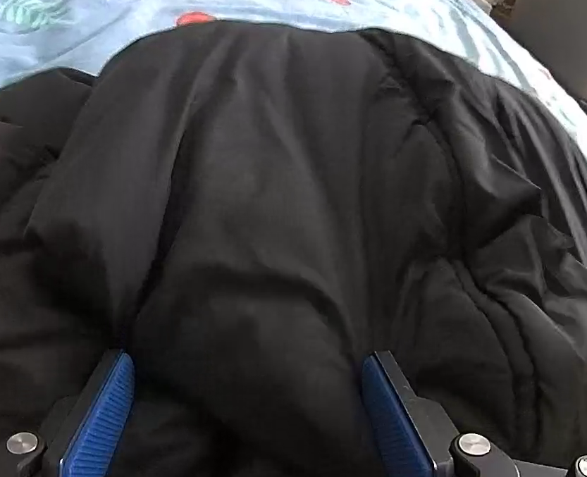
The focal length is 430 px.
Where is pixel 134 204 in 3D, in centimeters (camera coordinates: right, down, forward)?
(-4.2, -0.9, 10.9)

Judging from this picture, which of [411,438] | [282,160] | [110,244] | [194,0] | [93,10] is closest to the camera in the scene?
[411,438]

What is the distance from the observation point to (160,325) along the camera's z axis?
10.4cm

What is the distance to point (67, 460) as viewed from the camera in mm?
63

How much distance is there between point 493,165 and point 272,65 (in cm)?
8.6

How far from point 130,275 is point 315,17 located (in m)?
0.463

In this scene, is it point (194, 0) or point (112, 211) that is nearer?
point (112, 211)

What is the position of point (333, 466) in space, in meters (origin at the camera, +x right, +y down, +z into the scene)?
(0.011, 0.056, 0.096)

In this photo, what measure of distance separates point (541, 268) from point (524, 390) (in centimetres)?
4.2

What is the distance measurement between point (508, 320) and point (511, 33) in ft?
5.017

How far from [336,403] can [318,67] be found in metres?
0.117

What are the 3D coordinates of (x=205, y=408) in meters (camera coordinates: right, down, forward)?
(-0.022, 0.044, 0.103)

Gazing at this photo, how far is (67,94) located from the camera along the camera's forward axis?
0.169 meters

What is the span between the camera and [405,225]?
0.130m

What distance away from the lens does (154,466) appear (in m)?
0.094

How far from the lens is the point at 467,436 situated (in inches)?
2.99

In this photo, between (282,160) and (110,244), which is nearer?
(110,244)

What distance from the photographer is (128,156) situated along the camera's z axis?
113 millimetres

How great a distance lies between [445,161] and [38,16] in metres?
0.377

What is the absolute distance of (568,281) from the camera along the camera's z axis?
120 mm

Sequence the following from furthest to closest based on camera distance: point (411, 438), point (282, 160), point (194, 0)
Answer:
point (194, 0) > point (282, 160) > point (411, 438)

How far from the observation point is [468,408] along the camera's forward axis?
0.347ft
